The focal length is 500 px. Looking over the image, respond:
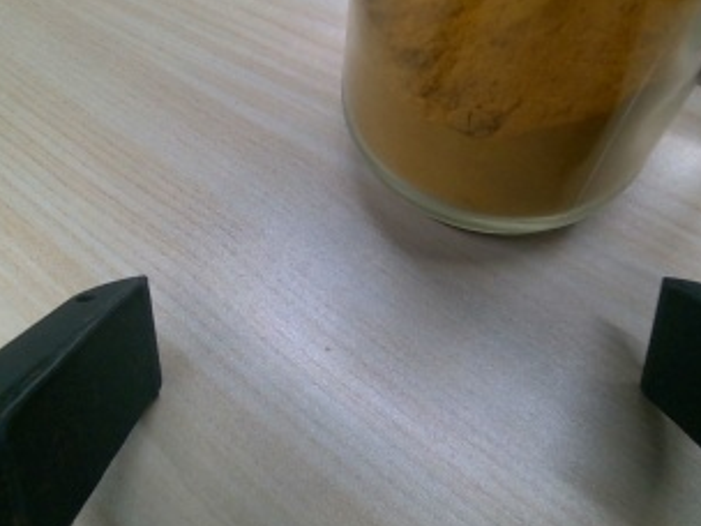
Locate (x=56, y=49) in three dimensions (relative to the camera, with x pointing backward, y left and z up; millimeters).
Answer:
(-174, 102, 74)

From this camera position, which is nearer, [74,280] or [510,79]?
[510,79]

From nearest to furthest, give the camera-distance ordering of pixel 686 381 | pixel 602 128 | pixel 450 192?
pixel 686 381 < pixel 602 128 < pixel 450 192

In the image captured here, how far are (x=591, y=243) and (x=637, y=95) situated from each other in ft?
0.16

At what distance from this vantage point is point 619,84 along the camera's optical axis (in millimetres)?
96

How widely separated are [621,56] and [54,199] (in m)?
0.15

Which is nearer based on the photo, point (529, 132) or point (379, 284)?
point (529, 132)

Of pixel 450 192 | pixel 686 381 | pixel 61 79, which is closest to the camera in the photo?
pixel 686 381

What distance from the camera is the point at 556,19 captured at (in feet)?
0.28

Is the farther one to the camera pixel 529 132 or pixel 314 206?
pixel 314 206

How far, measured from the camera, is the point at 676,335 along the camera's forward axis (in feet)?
0.27

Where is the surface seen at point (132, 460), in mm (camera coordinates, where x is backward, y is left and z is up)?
(-111, 48, -44)

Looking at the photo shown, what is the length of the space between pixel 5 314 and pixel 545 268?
5.56 inches

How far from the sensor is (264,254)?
0.447 feet

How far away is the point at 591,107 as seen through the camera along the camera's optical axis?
0.10 metres

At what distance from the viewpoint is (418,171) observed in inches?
5.17

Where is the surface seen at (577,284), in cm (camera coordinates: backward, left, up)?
(-13.3, -6.1, -0.6)

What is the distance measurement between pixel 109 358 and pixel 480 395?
0.268ft

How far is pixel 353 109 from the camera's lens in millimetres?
139

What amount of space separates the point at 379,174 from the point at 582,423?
82 mm

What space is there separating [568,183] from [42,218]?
141mm

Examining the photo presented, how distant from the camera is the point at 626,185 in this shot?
13.4cm

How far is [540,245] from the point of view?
13.9cm
